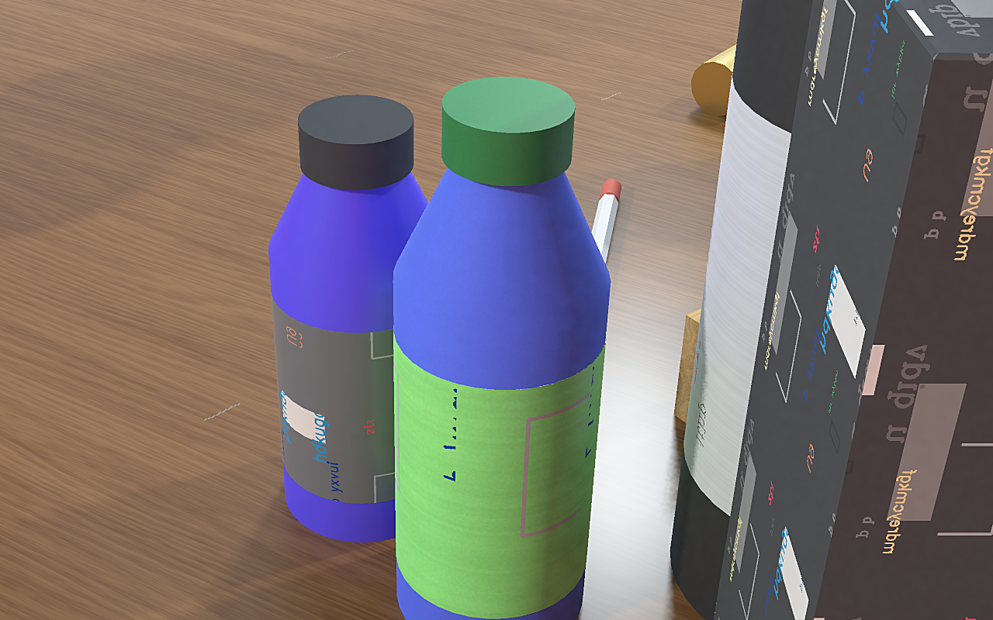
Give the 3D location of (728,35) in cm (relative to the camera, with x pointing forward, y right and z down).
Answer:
(75.3, 12.5, -14.8)

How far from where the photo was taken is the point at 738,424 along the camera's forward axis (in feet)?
1.145

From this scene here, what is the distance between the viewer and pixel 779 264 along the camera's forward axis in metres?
0.294

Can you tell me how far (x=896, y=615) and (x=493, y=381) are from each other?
105 millimetres

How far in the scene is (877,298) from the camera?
229mm

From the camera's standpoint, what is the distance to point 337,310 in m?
0.365

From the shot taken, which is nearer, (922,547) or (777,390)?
(922,547)

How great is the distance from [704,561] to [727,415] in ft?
0.166

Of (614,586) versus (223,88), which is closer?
(614,586)

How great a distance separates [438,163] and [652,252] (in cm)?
11.4

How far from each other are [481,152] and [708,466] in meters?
0.113

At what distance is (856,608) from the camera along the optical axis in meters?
0.264

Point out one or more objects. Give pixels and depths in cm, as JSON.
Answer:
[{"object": "bottle", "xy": [498, 366], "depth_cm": 32.1}]

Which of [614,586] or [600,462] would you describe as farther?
[600,462]

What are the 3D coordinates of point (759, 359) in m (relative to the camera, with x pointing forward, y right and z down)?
(0.311, 0.059, 0.011)

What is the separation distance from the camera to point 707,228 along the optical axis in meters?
0.574

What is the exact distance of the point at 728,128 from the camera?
0.329 metres

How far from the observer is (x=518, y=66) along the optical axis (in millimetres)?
709
